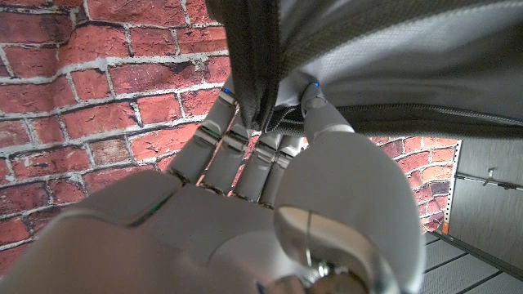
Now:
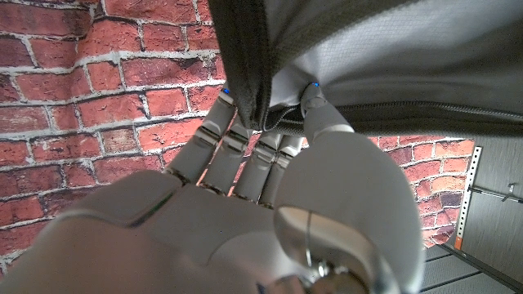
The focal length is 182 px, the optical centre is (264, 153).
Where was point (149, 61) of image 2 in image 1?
[139, 67]
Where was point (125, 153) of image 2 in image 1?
[117, 164]
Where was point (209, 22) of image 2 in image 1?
[200, 24]
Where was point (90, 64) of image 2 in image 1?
[74, 73]
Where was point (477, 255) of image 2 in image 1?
[463, 237]
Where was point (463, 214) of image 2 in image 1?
[449, 200]
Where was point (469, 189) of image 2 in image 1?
[453, 177]
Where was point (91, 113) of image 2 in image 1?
[78, 124]
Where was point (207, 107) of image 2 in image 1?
[202, 111]
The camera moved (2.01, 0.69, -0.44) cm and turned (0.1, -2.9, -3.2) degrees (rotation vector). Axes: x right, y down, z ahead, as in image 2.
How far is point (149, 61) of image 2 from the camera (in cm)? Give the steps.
Same point in image 1: (139, 67)
Lens distortion: small, but non-square pixels can throw off triangulation
Depth ≈ 42.6 cm
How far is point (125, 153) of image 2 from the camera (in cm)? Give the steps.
Same point in image 1: (117, 164)
Lens distortion: small
Without the rotation = (117, 164) rotated by (-0.1, 2.9, 3.2) degrees = (131, 156)
Parallax in x = 131 − 125 = 6 px, too small to triangulate
Depth ≈ 45.6 cm
